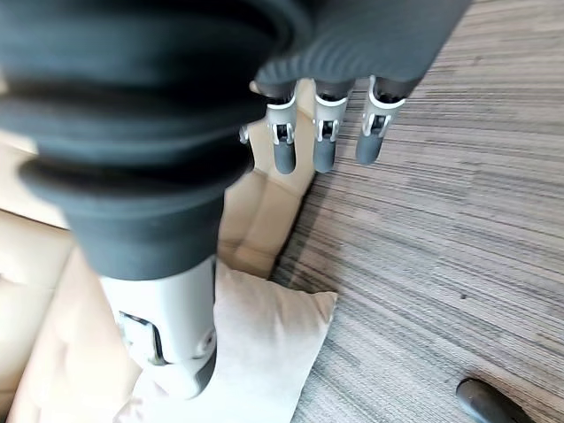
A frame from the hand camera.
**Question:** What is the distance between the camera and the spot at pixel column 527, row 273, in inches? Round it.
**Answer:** about 20 inches

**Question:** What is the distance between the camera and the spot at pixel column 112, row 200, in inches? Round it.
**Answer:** about 2 inches

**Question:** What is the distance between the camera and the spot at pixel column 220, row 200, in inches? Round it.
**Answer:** about 3 inches

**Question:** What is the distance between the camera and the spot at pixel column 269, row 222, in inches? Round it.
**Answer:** about 28 inches

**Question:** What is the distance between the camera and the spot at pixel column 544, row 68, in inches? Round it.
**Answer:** about 24 inches

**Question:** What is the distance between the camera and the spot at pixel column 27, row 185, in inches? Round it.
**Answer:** about 2 inches

